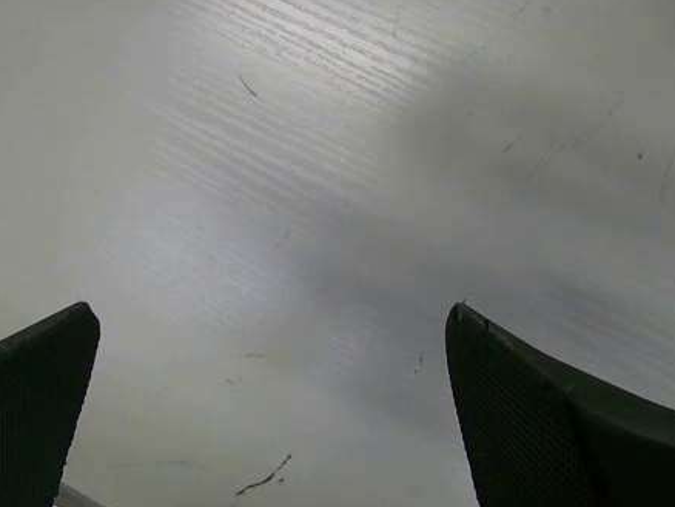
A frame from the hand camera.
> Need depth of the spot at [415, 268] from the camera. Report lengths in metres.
It's 0.273 metres away.
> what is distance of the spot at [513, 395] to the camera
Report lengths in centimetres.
Around 10.3 centimetres.
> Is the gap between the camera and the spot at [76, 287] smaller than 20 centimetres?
no
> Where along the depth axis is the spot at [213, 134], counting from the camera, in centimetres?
I'd say 27.1 centimetres.
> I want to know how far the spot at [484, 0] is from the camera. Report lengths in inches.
Around 9.6 inches.
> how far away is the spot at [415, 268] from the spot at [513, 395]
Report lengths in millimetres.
They're about 170 millimetres apart.
